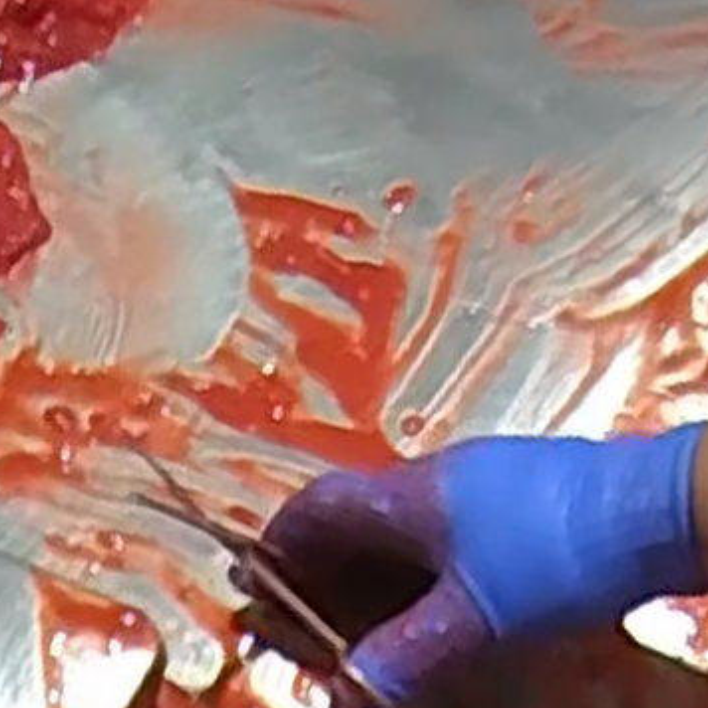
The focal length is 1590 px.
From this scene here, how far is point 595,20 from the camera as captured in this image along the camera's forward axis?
0.855 metres

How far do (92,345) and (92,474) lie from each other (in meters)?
0.071

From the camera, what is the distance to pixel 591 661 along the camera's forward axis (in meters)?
0.619

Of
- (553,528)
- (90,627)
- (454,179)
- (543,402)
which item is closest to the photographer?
(90,627)

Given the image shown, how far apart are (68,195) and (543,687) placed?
335mm

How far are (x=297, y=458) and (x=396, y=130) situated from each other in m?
0.218

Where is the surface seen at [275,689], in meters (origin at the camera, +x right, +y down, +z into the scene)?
(-0.030, 0.128, 0.608)

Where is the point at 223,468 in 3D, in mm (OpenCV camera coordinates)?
(-55, 48, 674)

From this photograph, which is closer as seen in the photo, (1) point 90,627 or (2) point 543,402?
(1) point 90,627

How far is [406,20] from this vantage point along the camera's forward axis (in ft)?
2.840

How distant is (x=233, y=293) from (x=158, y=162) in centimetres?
9.4

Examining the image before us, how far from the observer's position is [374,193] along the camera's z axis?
2.547 feet

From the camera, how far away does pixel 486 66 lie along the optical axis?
2.710ft

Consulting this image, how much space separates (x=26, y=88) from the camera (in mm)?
805

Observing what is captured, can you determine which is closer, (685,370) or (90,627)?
(90,627)

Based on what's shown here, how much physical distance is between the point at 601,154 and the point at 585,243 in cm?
6.0

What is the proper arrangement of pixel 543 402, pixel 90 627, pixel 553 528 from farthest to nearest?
1. pixel 543 402
2. pixel 553 528
3. pixel 90 627

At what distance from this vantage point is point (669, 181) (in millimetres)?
787

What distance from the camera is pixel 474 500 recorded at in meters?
0.551

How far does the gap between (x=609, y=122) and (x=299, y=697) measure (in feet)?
1.155

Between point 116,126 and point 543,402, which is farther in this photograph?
point 116,126

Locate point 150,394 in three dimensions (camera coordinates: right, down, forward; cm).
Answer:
(-8.9, 1.8, 69.6)

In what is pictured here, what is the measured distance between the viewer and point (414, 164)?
0.792 m
